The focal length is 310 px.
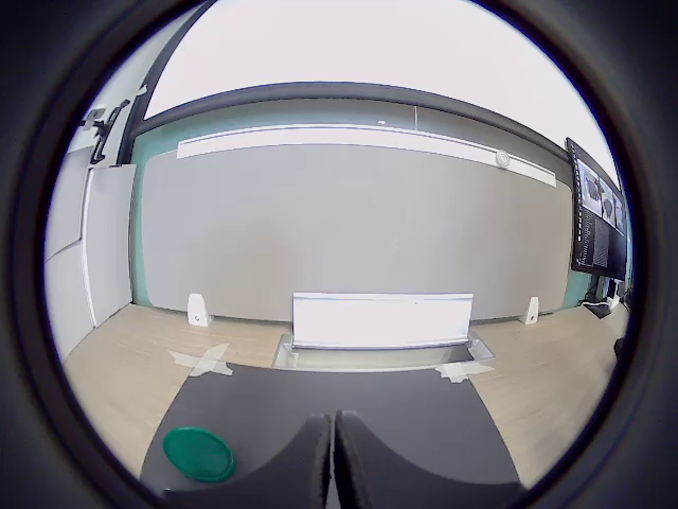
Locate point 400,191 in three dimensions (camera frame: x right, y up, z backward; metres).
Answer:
(0.092, 0.112, -0.457)

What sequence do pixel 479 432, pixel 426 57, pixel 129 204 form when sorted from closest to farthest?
pixel 479 432, pixel 426 57, pixel 129 204

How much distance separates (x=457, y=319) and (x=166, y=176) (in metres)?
0.601

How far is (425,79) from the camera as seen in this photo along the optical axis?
409mm

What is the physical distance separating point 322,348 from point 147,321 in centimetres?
36.7

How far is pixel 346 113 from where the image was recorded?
470 millimetres

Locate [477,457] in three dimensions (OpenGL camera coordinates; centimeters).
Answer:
(14.1, -20.4, -19.5)

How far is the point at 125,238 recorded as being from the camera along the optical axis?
490 millimetres

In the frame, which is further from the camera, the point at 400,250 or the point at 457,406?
the point at 400,250

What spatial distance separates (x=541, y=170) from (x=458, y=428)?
522 millimetres

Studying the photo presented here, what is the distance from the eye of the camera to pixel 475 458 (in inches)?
7.65

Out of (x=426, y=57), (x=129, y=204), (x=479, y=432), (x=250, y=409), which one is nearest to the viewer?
(x=479, y=432)

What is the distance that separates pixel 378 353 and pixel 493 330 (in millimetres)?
243

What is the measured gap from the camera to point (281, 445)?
23.8 centimetres

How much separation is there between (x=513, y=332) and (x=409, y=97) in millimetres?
490

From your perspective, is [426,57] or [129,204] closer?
[426,57]

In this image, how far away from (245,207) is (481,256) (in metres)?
0.414

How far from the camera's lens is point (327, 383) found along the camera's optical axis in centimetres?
36.4

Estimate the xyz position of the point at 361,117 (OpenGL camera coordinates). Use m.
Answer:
(0.035, 0.258, -0.471)

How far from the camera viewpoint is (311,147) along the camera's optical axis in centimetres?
43.7

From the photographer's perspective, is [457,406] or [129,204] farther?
[129,204]

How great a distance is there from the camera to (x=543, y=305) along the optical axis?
520mm

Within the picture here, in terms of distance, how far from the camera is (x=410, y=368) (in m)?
0.400
